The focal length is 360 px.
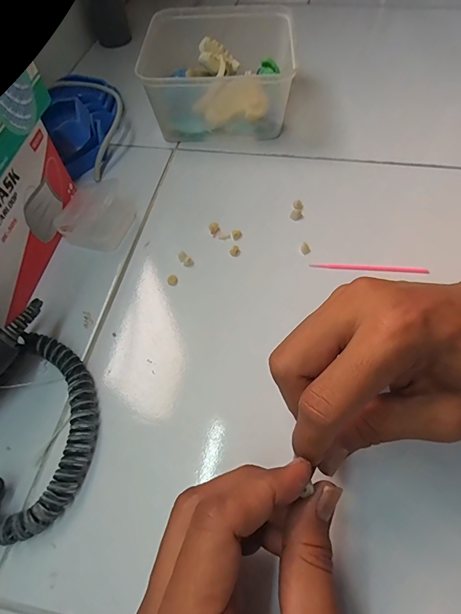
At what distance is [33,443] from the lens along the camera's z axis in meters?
0.245

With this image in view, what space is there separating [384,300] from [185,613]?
0.144m

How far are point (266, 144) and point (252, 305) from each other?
0.598 feet

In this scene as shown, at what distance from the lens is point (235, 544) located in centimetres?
13.8

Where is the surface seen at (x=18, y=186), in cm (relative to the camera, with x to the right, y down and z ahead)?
(-16.1, -9.2, 27.8)

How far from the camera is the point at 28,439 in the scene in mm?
247

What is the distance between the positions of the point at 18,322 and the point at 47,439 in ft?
0.266

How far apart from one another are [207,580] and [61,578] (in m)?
0.128

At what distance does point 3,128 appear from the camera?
0.252 metres

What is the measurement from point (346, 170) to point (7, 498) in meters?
0.398

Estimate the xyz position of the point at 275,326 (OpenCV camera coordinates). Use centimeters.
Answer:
(4.4, 1.9, 35.1)

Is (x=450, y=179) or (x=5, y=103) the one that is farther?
(x=450, y=179)

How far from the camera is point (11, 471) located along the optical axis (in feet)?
0.771

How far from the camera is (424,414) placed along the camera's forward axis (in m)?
0.170

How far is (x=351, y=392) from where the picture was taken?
155 millimetres

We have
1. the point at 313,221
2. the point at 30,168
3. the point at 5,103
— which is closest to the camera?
the point at 5,103

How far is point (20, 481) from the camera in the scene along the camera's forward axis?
0.760ft

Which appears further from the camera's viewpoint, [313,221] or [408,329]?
[313,221]

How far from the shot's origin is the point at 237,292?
36.1cm

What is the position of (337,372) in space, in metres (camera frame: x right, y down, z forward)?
(0.047, 0.029, 0.159)

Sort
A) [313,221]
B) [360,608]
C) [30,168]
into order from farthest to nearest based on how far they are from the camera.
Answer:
[313,221]
[30,168]
[360,608]

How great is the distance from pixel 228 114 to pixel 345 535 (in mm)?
390
